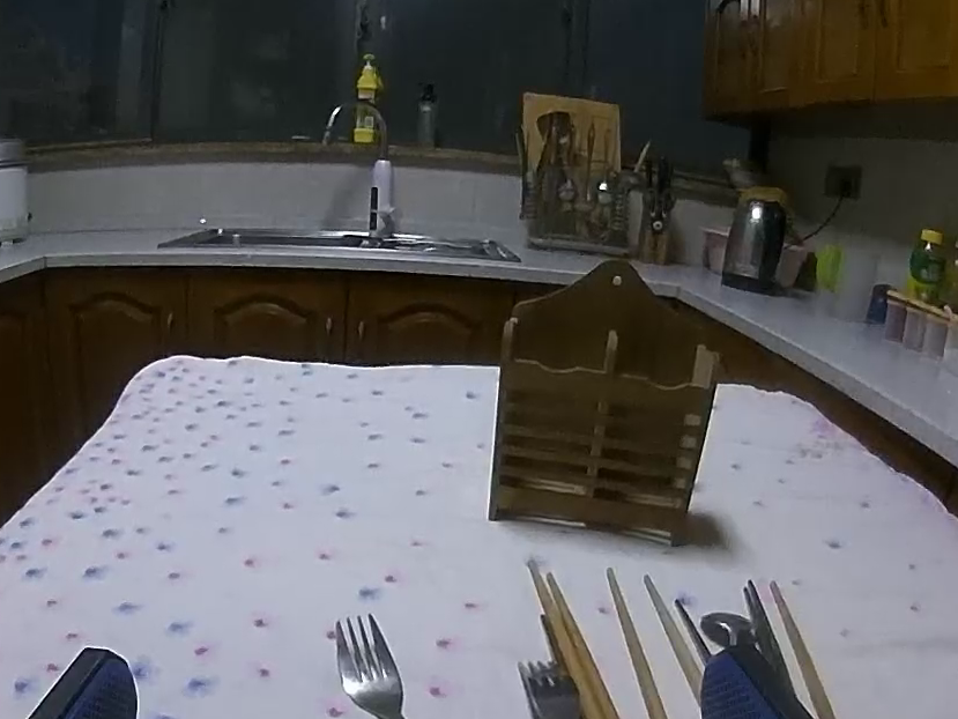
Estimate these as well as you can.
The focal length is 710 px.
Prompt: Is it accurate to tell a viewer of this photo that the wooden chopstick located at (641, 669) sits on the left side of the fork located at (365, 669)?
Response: no

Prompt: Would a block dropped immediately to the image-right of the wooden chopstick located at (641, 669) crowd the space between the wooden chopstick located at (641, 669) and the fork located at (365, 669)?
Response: no

